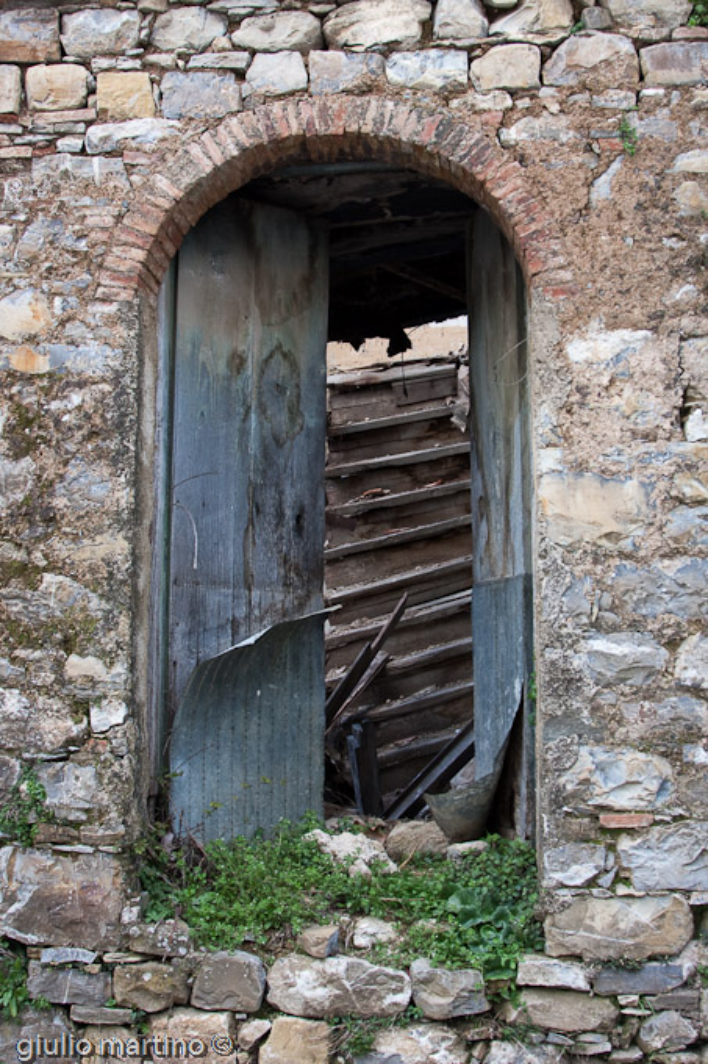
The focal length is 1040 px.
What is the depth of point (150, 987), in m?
3.818
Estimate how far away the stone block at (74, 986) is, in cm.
384.8
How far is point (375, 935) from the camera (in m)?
3.916
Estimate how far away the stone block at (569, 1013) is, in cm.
368.4
